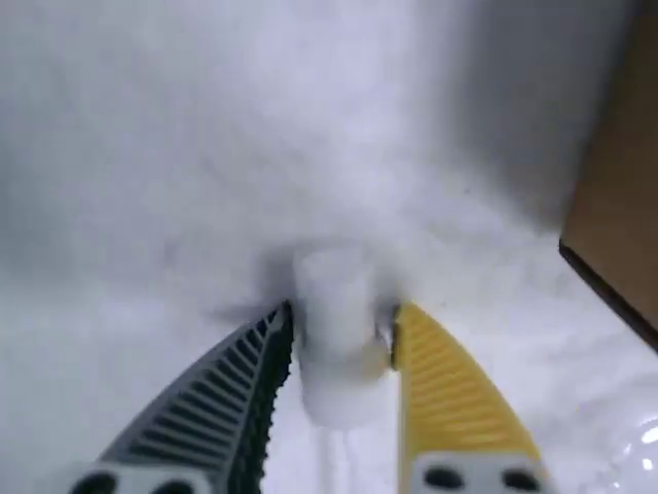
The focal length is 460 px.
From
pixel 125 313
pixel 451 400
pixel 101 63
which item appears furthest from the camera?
pixel 125 313

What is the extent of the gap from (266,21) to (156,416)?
0.094 meters

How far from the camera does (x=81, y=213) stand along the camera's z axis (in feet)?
0.445

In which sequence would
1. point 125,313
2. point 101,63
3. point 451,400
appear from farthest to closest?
point 125,313, point 101,63, point 451,400

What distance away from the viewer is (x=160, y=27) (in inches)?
4.55

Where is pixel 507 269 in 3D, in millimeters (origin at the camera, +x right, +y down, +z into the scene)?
(56, 6, 147)

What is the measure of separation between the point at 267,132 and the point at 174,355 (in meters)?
0.083

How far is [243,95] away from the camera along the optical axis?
0.404 ft

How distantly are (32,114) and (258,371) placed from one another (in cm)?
9.1

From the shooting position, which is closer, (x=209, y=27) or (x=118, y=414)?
(x=209, y=27)

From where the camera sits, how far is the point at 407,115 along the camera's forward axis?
0.415 ft

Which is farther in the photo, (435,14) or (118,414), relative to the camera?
(118,414)

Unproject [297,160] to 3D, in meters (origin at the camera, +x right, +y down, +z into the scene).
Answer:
(-0.009, -0.025, 0.131)

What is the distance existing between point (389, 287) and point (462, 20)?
0.256 ft

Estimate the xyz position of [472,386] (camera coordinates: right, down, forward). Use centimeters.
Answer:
(2.9, 2.8, 9.6)

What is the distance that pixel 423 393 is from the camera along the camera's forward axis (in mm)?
97

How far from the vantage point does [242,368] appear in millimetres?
105

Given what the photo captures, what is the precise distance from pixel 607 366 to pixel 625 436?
0.032 m

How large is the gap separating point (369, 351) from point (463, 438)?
1.81 inches

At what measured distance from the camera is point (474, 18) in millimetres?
117

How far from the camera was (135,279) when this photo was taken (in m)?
0.145

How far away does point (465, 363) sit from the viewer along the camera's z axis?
10.4 centimetres
